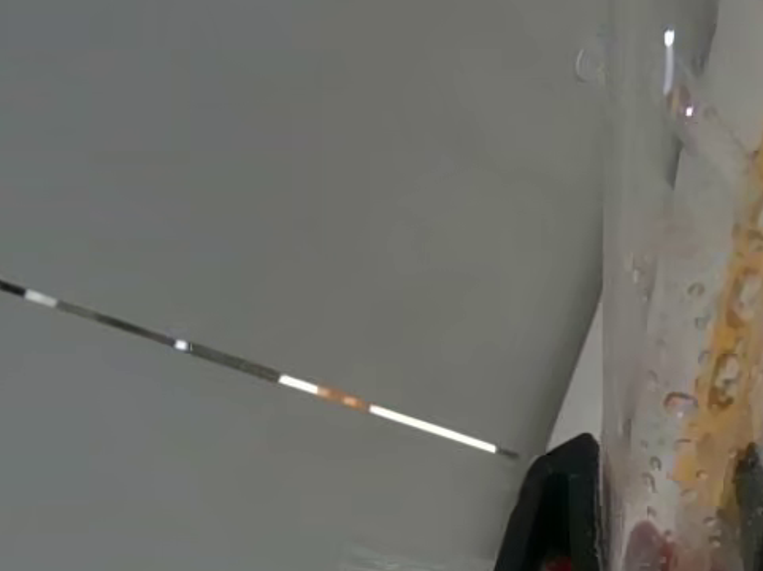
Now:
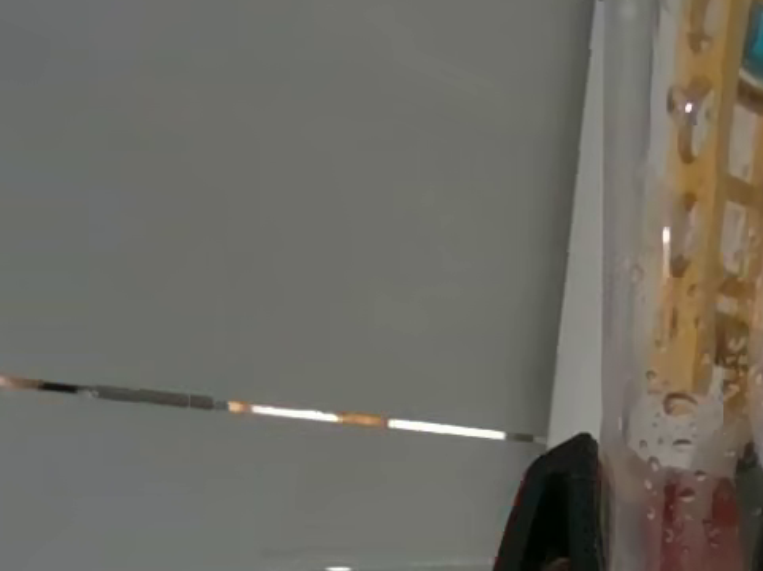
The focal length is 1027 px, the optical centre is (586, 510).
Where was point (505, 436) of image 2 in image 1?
[496, 450]
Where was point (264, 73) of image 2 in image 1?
[391, 107]
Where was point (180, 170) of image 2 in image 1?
[302, 173]
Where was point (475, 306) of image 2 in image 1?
[507, 339]
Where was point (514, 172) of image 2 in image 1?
[567, 233]
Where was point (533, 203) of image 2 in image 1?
[575, 263]
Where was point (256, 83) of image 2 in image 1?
[383, 114]
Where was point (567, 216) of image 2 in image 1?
[599, 280]
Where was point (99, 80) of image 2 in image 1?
[257, 82]
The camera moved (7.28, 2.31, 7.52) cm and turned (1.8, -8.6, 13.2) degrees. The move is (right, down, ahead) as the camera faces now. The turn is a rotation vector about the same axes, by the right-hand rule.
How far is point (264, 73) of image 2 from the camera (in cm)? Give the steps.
Same point in image 1: (391, 107)
Lens distortion: small
Corrected for the turn = (391, 107) rotated by (-1.8, 8.6, -13.2) degrees = (468, 188)
Parallax in x = 468 - 264 = 204 px
Pixels from centre = 468 - 586 = -118 px
Depth = (focal length * move right - pixels from centre * move ahead) / parallax = (1027 * 7.28 - (-118) * 7.52) / 204 = (7476.56 - (-887.36)) / 204 = 8363.92 / 204 = 41.0 cm
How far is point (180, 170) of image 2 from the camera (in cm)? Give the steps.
Same point in image 1: (302, 173)
Lens distortion: small
Corrected for the turn = (302, 173) rotated by (-1.8, 8.6, -13.2) degrees = (401, 272)
Parallax in x = 401 - 180 = 221 px
Pixels from centre = 401 - 586 = -185 px
Depth = (focal length * move right - pixels from centre * move ahead) / parallax = (1027 * 7.28 - (-185) * 7.52) / 221 = (7476.56 - (-1391.2)) / 221 = 8867.76 / 221 = 40.1 cm
